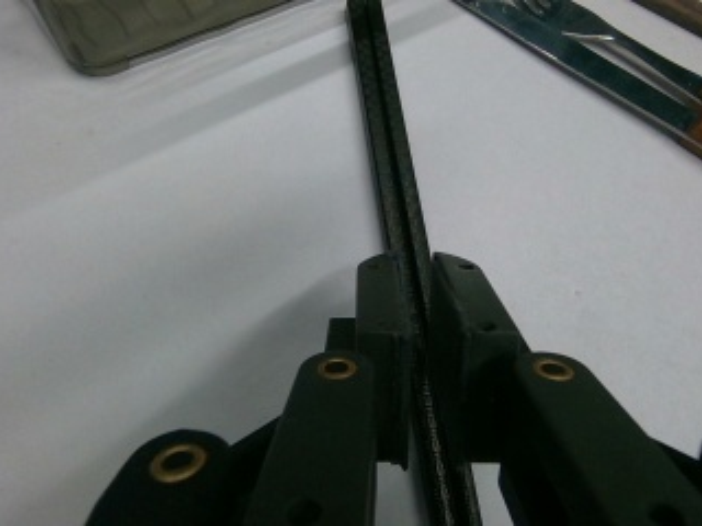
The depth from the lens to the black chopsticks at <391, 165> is 142 mm.
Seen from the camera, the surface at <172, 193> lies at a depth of 130 mm.
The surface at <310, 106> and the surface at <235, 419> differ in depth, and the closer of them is the surface at <235, 419>.
